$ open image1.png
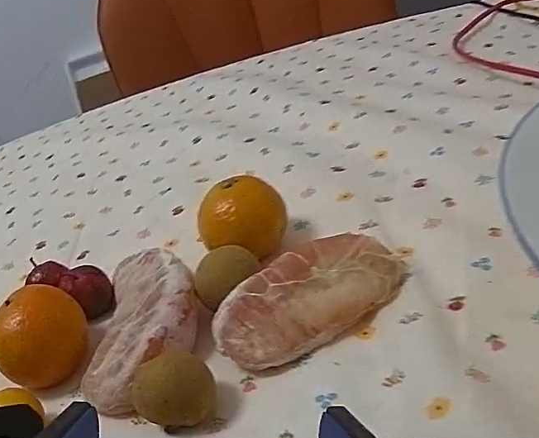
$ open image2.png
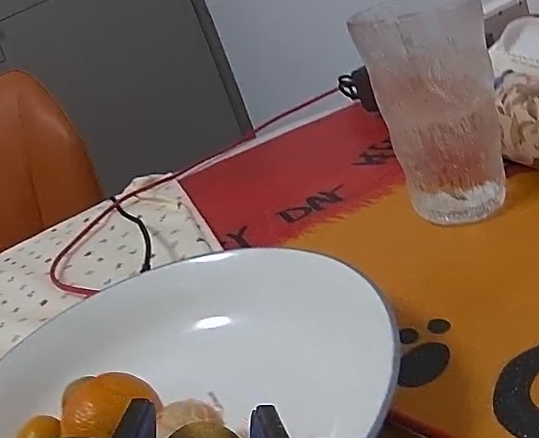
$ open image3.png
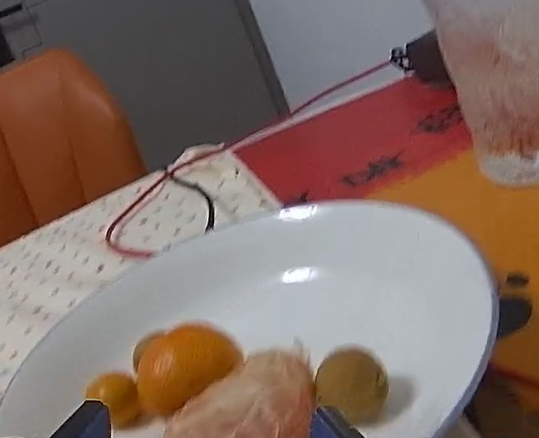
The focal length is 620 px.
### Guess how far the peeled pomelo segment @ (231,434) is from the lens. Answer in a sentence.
In camera coordinates, the peeled pomelo segment @ (231,434) has a depth of 20.0 centimeters.

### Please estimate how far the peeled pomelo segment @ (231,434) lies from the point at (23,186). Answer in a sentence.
In the real scene, the peeled pomelo segment @ (231,434) and the point at (23,186) are separated by 97.5 centimeters, point to point.

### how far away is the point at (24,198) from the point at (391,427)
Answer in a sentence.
The vector from the point at (391,427) to the point at (24,198) has a length of 100.0 centimeters.

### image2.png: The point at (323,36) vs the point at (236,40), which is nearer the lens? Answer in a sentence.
Weighing the point at (323,36) against the point at (236,40) for camera distance, the nearer is the point at (323,36).

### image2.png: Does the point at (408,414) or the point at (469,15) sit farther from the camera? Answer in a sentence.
Between the point at (408,414) and the point at (469,15), the more distant from the lens is the point at (469,15).

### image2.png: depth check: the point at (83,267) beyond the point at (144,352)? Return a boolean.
True

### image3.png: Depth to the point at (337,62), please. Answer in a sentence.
The distance from the camera to the point at (337,62) is 154.3 centimeters.

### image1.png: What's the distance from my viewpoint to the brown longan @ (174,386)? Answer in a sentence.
The camera is separated from the brown longan @ (174,386) by 19.5 centimeters.

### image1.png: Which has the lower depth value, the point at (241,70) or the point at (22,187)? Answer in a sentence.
Checking the point at (241,70) against the point at (22,187), the one with less depth is the point at (22,187).

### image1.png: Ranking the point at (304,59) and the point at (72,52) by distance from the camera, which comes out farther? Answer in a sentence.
Of the point at (304,59) and the point at (72,52), the one with the larger depth is the point at (72,52).

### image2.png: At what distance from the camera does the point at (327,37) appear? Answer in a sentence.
The camera sees the point at (327,37) at a depth of 129.5 centimeters.

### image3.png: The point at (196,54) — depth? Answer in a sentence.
The point at (196,54) sits 197.2 centimeters from the camera.

